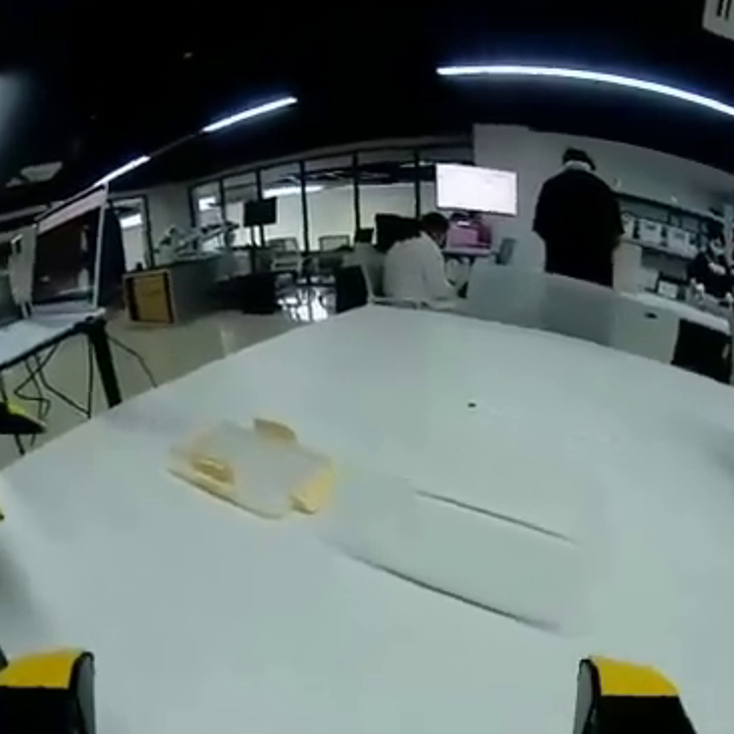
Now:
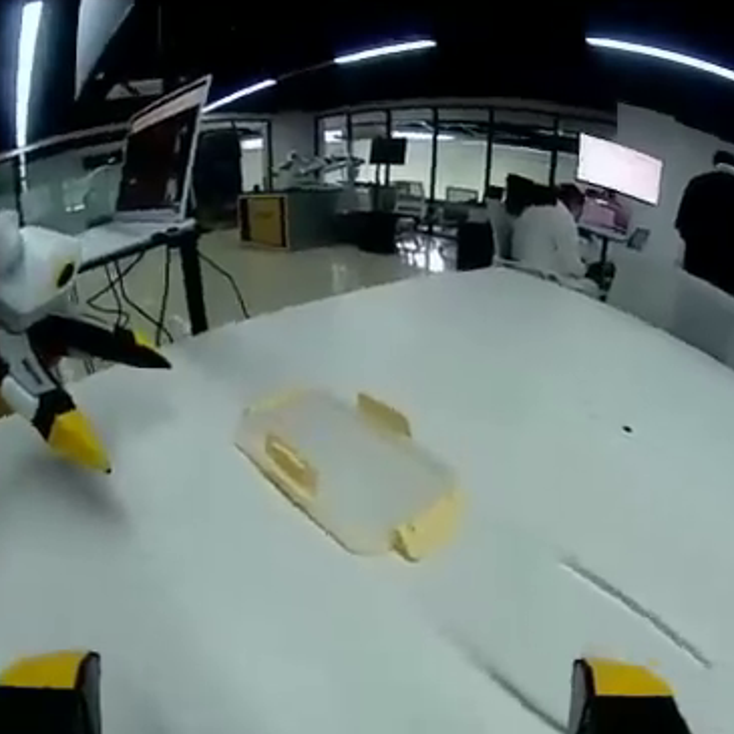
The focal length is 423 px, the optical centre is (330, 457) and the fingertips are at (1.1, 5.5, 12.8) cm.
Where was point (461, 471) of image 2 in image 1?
[336, 457]
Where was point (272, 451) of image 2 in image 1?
[198, 465]
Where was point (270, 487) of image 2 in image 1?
[198, 491]
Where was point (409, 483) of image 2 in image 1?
[299, 469]
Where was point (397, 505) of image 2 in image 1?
[292, 482]
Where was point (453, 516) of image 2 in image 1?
[335, 482]
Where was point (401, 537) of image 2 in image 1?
[299, 501]
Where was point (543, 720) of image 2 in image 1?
[438, 592]
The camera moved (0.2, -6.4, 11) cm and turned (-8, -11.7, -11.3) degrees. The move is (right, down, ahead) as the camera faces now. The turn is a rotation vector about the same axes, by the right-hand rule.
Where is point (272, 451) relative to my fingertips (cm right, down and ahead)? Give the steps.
Same point in image 1: (198, 465)
Lens distortion: small
Without the rotation = (198, 465) rotated by (8, 11.7, 11.3) degrees = (294, 390)
Disparity in y = 390 - 451 = -61 px
Pixels from centre = 390 - 457 = -67 px
Depth = (focal length · move down - pixels from centre · move ahead) / disparity = (423 · (-6.4) - (-67) · 11) / (-61) = (-2707.2 - (-737)) / (-61) = -1970.2 / (-61) = 32.3 cm
Right of the camera = (x - centre x) · depth / focal length = (272 - 330) · 32.3 / 423 = -4.4 cm
Down from the camera = (y - centre y) · depth / focal length = (451 - 457) · 32.3 / 423 = -0.5 cm
Offset = (right, down, depth) - fingertips = (-4.4, -0.5, 32.3) - (1.1, 5.5, 12.8) = (-5.5, -6.0, 19.5) cm
Between the fingers? no
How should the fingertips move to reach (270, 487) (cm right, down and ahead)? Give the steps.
Same point in image 1: (198, 491)
Lens distortion: small
Without the rotation = (198, 491) rotated by (8, 11.7, 11.3) degrees = (290, 415)
Disparity in y = 415 - 487 = -72 px
Pixels from centre = 415 - 457 = -42 px
Depth = (focal length · move down - pixels from centre · move ahead) / disparity = (423 · (-6.4) - (-42) · 11) / (-72) = (-2707.2 - (-462)) / (-72) = -2245.2 / (-72) = 31.2 cm
Right of the camera = (x - centre x) · depth / focal length = (270 - 330) · 31.2 / 423 = -4.4 cm
Down from the camera = (y - centre y) · depth / focal length = (487 - 457) · 31.2 / 423 = 2.2 cm
Offset = (right, down, depth) - fingertips = (-4.4, 2.2, 31.2) - (1.1, 5.5, 12.8) = (-5.5, -3.3, 18.4) cm
Between the fingers? no
